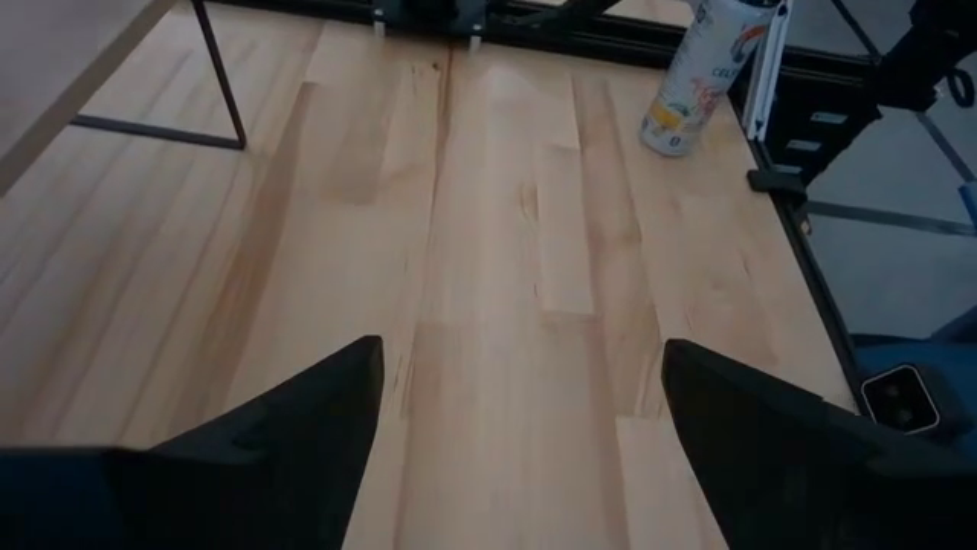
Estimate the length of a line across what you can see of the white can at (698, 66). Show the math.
Physical size ≈ 5.5 cm
Endpoints: (675, 55), (732, 82)
Apparent size = √((732 − 675)² + (82 − 55)²) = 63 px
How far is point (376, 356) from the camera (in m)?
0.10
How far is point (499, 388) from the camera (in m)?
0.33
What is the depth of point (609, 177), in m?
0.47
